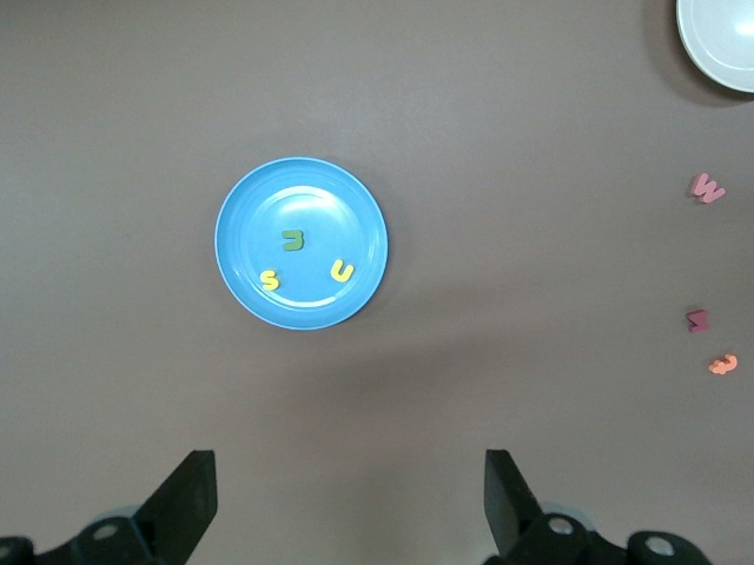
Could you tell me how far to the left or right the blue plate located at (321, 198) is from the fingers, in centimetres?
5.9 cm left
From the gripper's perspective, how far above or below its aim is the blue plate located at (321, 198), in centimetres?
13.3 cm up
Work out how far the blue plate located at (321, 198) is from the camera's viewpoint. Answer in centimetres.
52.9 cm
